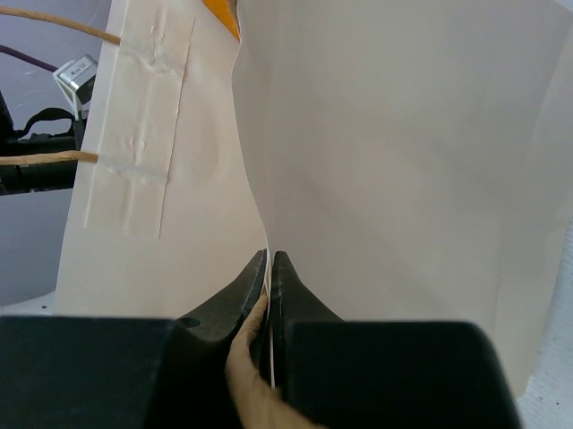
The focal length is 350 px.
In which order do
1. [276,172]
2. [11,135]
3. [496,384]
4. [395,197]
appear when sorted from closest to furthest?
1. [496,384]
2. [276,172]
3. [395,197]
4. [11,135]

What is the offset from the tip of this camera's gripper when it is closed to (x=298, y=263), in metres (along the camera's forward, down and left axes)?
(0.097, 0.014, -0.015)

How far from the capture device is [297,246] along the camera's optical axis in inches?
9.81

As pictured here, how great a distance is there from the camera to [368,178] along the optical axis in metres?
0.273

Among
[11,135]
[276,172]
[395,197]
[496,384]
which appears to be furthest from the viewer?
[11,135]

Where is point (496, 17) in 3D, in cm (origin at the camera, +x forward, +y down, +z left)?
(27.9, -16.3, -16.9)

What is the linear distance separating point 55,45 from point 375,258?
0.696 m

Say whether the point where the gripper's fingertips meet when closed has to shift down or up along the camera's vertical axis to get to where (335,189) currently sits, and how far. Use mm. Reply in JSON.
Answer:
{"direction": "up", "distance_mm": 39}

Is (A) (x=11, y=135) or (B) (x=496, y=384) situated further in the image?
(A) (x=11, y=135)

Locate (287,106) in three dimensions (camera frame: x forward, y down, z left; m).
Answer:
(0.246, -0.079, -0.001)

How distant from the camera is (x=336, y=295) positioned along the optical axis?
255 millimetres

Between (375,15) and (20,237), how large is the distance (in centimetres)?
81.8

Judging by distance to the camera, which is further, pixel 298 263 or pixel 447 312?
pixel 447 312

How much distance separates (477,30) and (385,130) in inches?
4.34

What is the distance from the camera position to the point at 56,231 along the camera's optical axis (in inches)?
30.68

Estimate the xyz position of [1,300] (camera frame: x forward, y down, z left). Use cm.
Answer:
(77.0, 18.0, 63.4)

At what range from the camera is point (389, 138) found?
0.277 m

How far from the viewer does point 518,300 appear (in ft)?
0.937

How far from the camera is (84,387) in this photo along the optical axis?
0.030 m

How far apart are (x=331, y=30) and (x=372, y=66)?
0.133 ft

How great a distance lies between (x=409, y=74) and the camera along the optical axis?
0.272 metres

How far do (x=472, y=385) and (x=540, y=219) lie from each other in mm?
320

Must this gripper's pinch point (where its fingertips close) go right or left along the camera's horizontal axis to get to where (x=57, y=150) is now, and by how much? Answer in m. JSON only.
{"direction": "left", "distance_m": 0.233}

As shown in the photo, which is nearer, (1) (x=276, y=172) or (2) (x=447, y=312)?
(1) (x=276, y=172)

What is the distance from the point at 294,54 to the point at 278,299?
0.654 feet

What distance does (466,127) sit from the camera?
286mm

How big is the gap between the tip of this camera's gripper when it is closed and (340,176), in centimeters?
13.6
